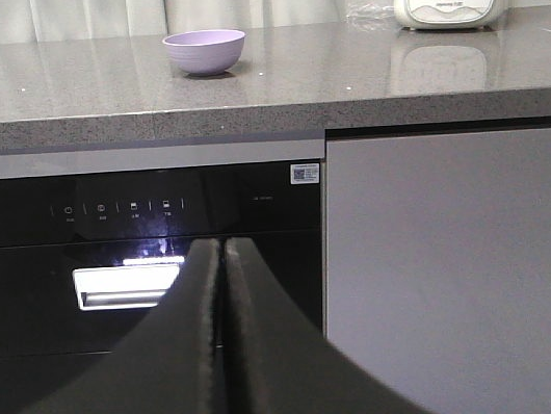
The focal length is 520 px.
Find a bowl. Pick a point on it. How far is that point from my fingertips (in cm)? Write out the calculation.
Where the fingertips would meet: pixel (222, 278), depth ≈ 12.0 cm
Bowl: pixel (203, 50), depth ≈ 76.9 cm
Ahead = object depth − fingertip depth = 76.9 − 12.0 = 64.9 cm
Right of the fingertips ≈ -2.9 cm
Down from the fingertips ≈ -17.7 cm
Distance = √(ahead² + right² + down²) = √(64.9² + (-2.9)² + (-17.7)²) = 67.3 cm
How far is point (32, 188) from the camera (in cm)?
72.9
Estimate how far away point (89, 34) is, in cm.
127.2
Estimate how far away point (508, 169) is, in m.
0.693
